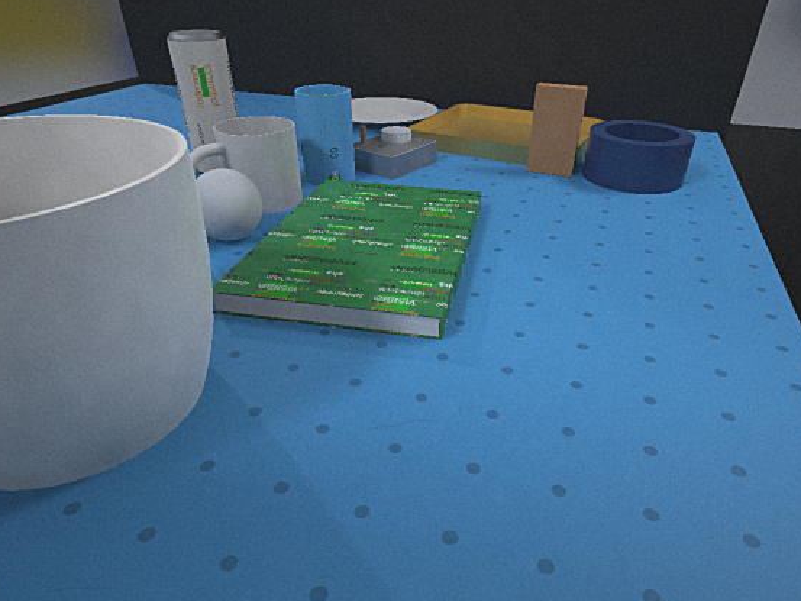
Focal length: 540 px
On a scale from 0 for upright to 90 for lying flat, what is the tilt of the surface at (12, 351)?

3°

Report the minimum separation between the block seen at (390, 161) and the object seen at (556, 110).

105 mm

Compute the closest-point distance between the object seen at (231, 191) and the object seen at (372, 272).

17 mm

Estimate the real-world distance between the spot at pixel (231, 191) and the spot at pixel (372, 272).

137 mm

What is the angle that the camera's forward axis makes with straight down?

59°

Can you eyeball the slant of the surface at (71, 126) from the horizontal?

90°

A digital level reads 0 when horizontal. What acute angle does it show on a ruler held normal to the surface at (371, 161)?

1°

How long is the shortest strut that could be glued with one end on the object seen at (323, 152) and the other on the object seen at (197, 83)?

70 mm

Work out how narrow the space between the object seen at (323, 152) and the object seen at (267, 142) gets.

24 mm

